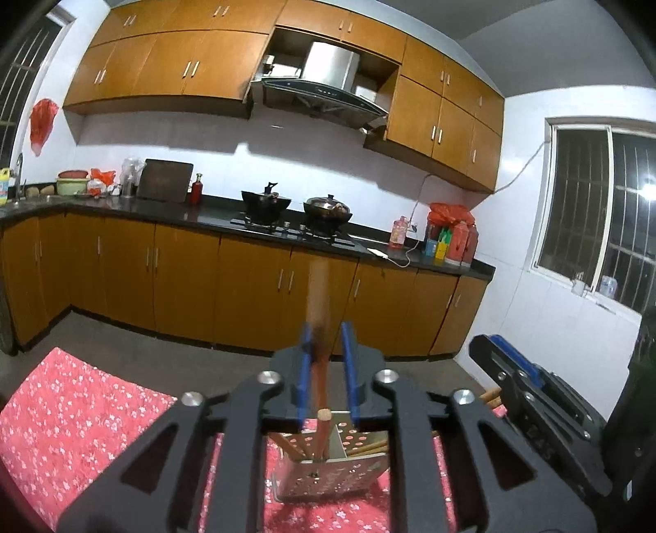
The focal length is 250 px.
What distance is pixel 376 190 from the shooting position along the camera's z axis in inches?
74.74

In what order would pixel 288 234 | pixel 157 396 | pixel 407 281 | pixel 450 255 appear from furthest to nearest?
pixel 450 255, pixel 407 281, pixel 288 234, pixel 157 396

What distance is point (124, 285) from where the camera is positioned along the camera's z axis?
1119 millimetres

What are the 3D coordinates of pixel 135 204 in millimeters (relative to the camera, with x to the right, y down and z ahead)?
(-1195, -390, 1198)

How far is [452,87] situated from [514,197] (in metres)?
0.999

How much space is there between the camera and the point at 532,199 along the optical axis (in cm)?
137.4

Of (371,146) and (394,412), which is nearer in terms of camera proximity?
(394,412)

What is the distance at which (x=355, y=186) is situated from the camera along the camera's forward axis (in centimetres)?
185.5

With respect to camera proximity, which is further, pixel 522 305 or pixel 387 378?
pixel 522 305

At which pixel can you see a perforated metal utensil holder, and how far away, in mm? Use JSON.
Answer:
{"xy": [328, 476], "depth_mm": 202}

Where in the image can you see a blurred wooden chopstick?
[319, 349]

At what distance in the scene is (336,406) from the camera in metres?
1.191

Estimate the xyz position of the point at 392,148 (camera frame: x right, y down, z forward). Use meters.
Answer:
(0.466, -0.846, 1.612)

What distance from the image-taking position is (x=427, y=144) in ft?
4.959

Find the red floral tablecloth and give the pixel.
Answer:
[82,431]

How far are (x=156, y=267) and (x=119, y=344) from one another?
0.553 meters

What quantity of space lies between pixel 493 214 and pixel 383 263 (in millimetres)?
1197

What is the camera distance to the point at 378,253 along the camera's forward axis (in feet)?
4.859

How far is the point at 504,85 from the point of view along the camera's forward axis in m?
1.356

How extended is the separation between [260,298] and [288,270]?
221 mm
